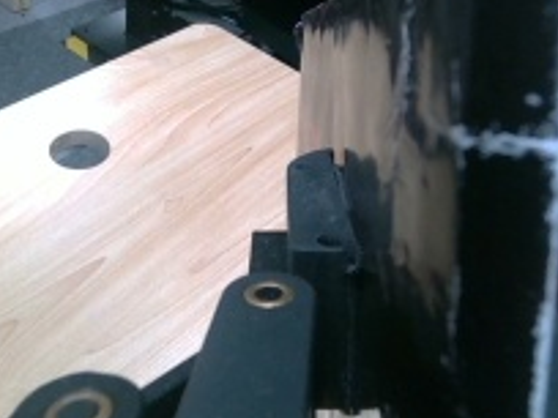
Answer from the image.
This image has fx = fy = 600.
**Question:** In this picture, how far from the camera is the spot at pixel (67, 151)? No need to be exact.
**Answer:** 50 centimetres

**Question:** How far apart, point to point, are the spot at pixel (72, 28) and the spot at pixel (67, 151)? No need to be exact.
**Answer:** 132 centimetres

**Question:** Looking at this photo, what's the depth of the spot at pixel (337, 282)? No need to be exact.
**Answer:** 8 centimetres

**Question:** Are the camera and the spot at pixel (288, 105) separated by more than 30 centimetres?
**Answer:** yep

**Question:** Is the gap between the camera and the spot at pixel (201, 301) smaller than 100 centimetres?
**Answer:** yep

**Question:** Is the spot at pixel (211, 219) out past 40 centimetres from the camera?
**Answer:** yep

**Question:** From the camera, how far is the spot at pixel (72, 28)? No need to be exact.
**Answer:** 166 centimetres

